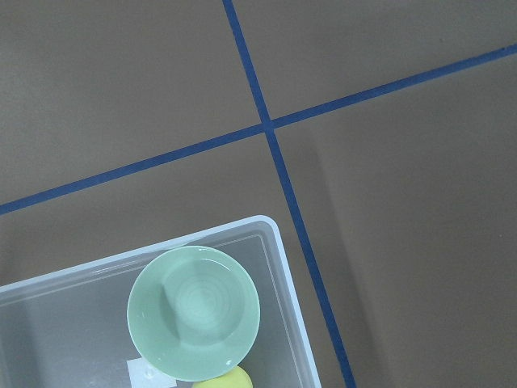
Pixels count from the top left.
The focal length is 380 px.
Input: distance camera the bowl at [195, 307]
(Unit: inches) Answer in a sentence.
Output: Along the camera's viewing axis, the bowl at [195, 307] is 14.9 in out.
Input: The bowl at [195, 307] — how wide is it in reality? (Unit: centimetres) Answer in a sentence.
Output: Width-wise, the bowl at [195, 307] comes in at 12.4 cm.
